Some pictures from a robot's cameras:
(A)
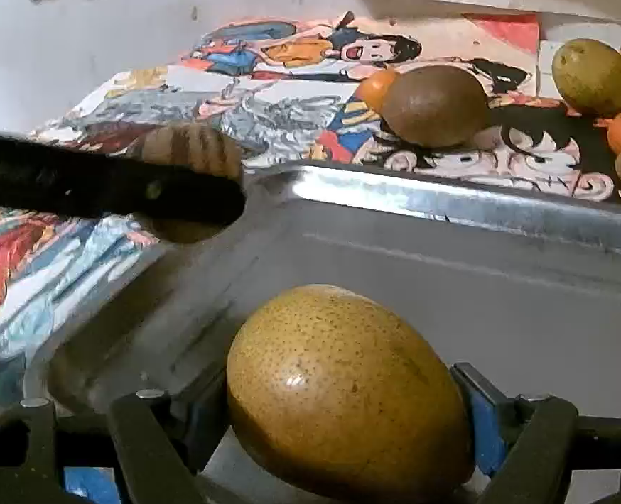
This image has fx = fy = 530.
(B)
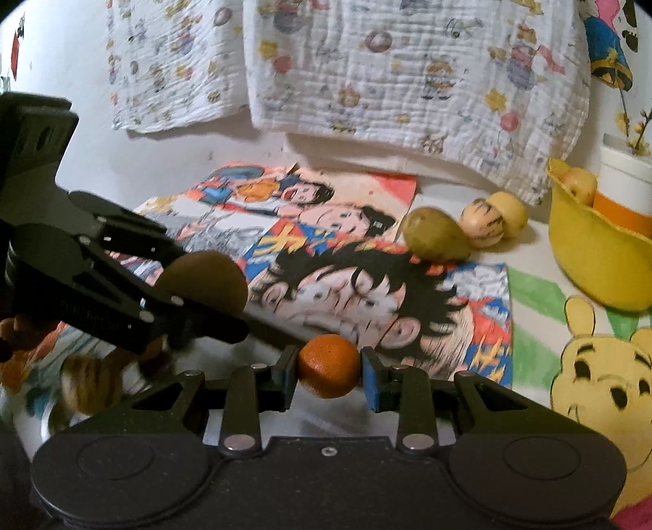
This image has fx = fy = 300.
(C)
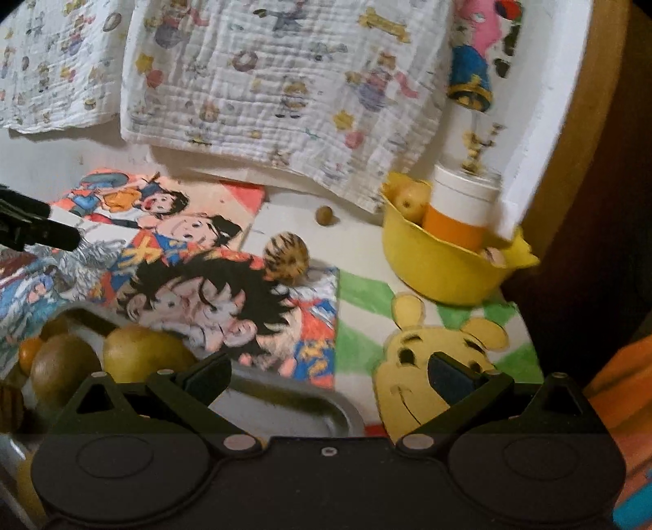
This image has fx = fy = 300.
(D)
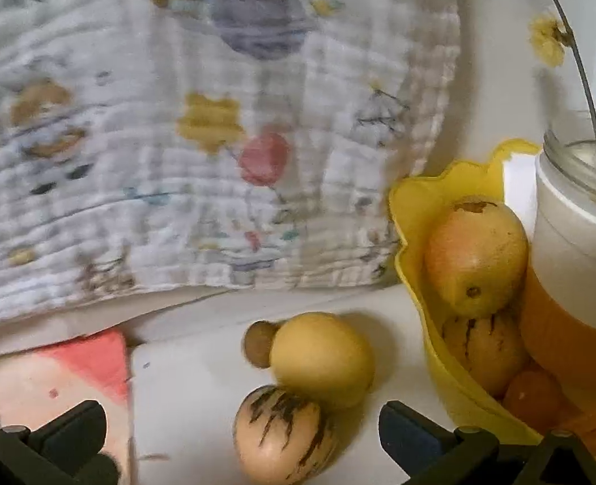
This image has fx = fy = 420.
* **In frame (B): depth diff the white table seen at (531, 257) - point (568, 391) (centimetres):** 13.3
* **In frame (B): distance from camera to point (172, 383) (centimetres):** 8.1
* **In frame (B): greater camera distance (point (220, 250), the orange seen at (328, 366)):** point (220, 250)
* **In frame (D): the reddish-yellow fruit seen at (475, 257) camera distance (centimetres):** 18.6
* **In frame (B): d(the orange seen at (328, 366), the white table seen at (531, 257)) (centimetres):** 29.2
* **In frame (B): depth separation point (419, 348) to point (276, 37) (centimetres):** 9.3
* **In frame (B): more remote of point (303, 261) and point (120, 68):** point (120, 68)
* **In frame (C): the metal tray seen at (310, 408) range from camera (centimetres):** 21.3
